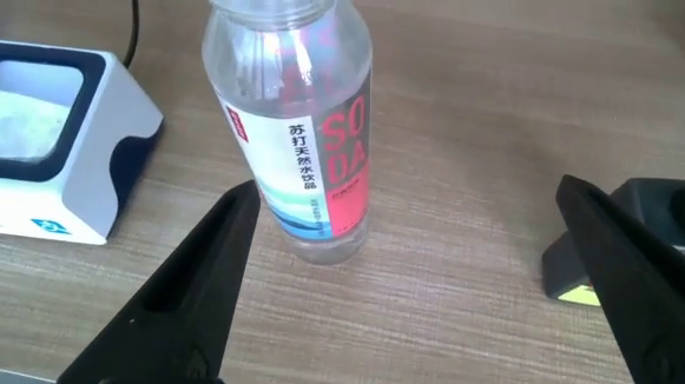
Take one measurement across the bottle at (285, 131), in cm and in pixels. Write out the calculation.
True size ~ 5.0 cm
Opposite edges: (234, 131), (369, 131)
Size in pixels = 369 - 234 = 135 px
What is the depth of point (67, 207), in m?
0.217
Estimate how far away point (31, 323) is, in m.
0.235
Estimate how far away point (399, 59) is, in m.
0.335
